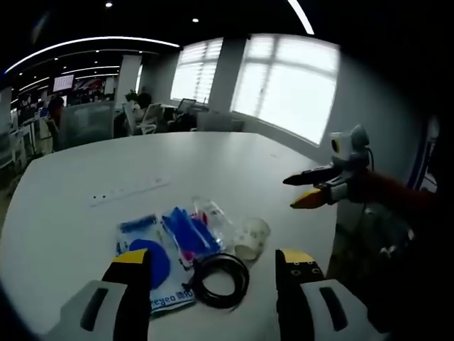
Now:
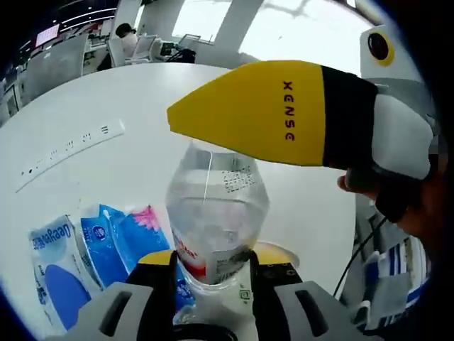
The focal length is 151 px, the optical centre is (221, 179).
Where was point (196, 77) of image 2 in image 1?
[208, 145]
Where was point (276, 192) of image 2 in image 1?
[265, 206]
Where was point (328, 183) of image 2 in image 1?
hidden
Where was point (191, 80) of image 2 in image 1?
[205, 148]
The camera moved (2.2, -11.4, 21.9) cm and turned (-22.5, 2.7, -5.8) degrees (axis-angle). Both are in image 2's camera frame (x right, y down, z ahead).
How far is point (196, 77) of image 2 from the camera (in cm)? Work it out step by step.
In image 1: (208, 145)
Lens distortion: too large to triangulate
Estimated depth: about 48.5 cm
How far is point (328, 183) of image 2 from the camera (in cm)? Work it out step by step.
In image 1: hidden, so can't triangulate
Estimated depth: about 35.5 cm
